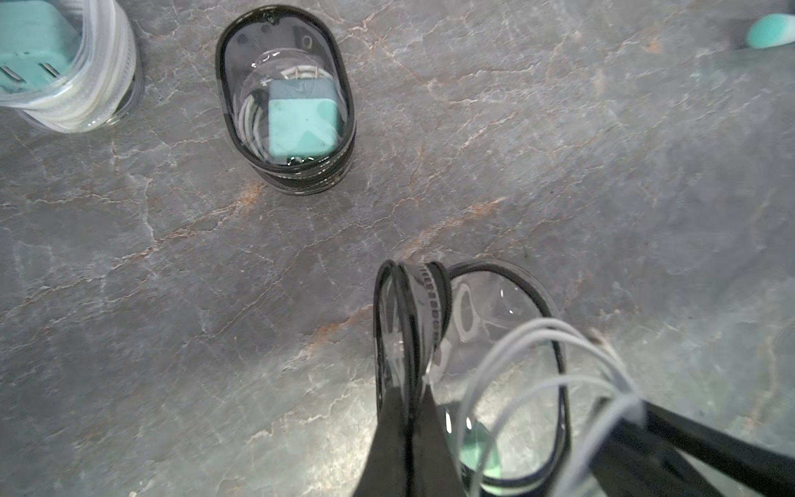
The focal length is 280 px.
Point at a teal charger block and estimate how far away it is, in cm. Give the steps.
Location: (304, 121)
Opposite edges: (268, 130), (340, 128)
Apparent size = sqrt((340 - 268)^2 + (130 - 128)^2) = 72 px
True size: about 4.3 cm
Distance from the camera = focal length * true size / apparent size = 280 * 4.3 / 72 = 16.7 cm
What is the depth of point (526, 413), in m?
0.191
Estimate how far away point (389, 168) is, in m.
0.209
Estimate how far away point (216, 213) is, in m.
0.186
